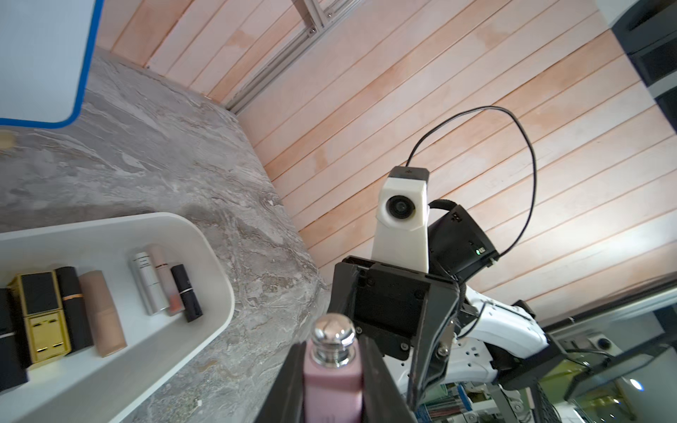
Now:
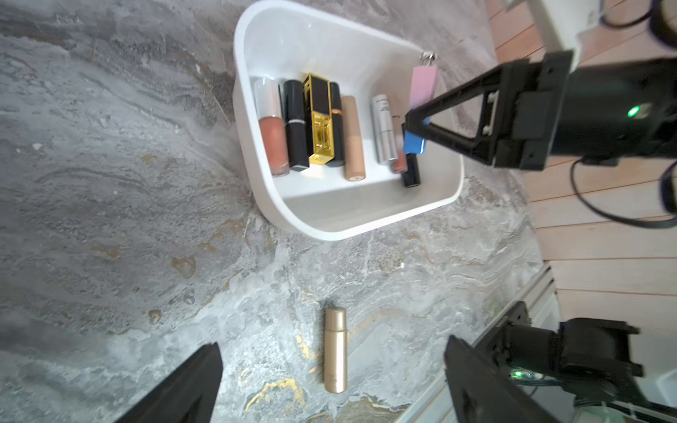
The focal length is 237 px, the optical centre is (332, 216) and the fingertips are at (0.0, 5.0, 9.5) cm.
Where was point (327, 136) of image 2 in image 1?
[57, 331]
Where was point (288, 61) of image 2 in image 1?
out of view
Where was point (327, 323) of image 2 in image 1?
out of view
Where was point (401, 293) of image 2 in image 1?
out of view
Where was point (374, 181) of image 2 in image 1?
[146, 337]
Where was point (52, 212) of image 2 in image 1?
out of view
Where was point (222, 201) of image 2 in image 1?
out of view
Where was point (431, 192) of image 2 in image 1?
[216, 316]
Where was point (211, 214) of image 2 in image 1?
out of view
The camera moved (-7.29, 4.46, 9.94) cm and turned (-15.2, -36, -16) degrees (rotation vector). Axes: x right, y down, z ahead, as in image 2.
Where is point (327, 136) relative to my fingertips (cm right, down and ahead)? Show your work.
In image 1: (57, 331)
Lens distortion: small, but non-square pixels can throw off triangulation
Depth by eye ≈ 22.3 cm
Right of the camera ≈ -0.4 cm
Down from the camera ≈ -7.0 cm
From the fingertips = (right, down, depth) − fingertips = (-0.4, -7.0, 22.3) − (0.0, 5.0, 9.5) = (-0.4, -12.0, 12.8) cm
Between the fingers? no
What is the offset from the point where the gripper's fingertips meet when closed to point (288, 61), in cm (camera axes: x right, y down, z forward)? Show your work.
In image 1: out of view, so can't triangulate
Depth by eye ≈ 21.2 cm
Right of the camera ≈ -3.9 cm
Down from the camera ≈ -13.0 cm
From the fingertips = (right, down, depth) − fingertips = (-3.9, -13.0, 21.2) − (0.0, 5.0, 9.5) = (-3.9, -18.0, 11.7) cm
Between the fingers? no
